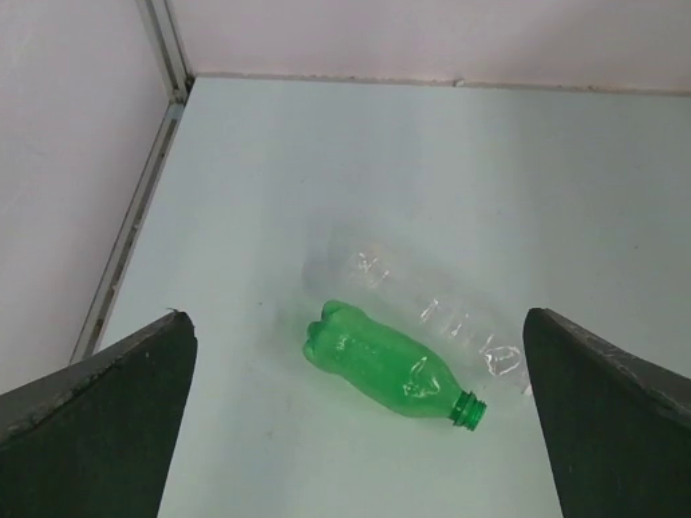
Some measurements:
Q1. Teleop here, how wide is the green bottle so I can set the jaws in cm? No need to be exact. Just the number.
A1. 6

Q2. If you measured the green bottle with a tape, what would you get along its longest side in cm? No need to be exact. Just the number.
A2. 16

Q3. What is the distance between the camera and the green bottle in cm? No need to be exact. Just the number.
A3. 47

